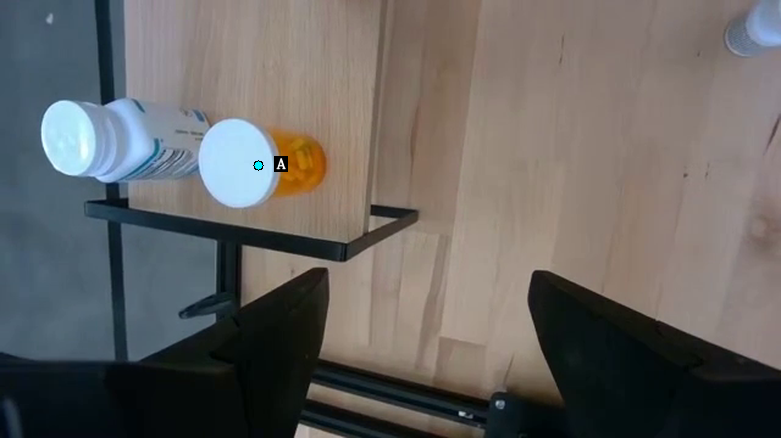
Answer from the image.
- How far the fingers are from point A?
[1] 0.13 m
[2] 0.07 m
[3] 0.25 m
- 1
